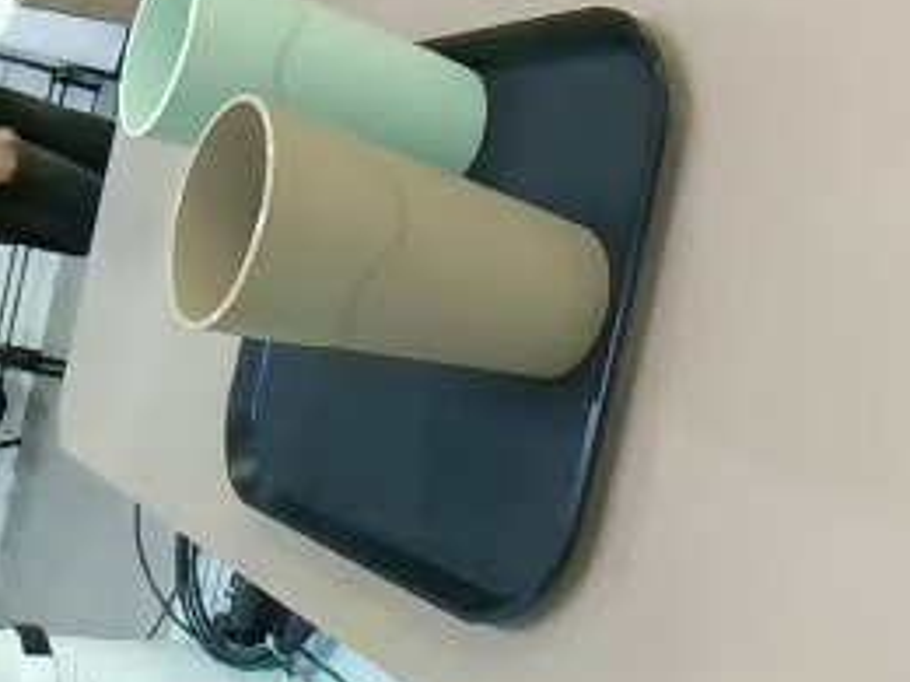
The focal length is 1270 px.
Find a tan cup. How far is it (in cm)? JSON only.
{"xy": [323, 239], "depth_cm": 42.3}
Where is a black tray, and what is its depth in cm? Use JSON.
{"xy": [439, 473], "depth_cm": 58.5}
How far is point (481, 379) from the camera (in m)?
0.56
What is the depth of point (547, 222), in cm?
48.6
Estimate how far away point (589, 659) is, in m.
0.48
